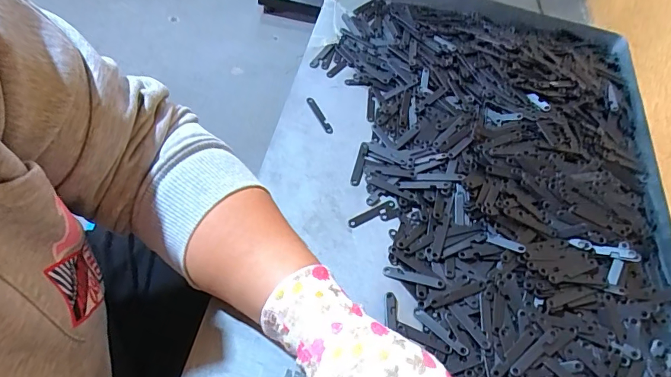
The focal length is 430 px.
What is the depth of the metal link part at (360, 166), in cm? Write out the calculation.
Edges: (366, 142), (353, 186)
Actual size ≈ 4.6 cm
Size in the image = sqrt((366 - 353)^2 + (186 - 142)^2) = 46 px
Depth = focal length * actual size / size in the image = 430 * 4.6 / 46 = 43.0 cm
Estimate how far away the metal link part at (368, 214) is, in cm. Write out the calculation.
Edges: (348, 226), (393, 202)
Actual size ≈ 4.8 cm
Size in the image = sqrt((393 - 348)^2 + (226 - 202)^2) = 51 px
Depth = focal length * actual size / size in the image = 430 * 4.8 / 51 = 40.5 cm
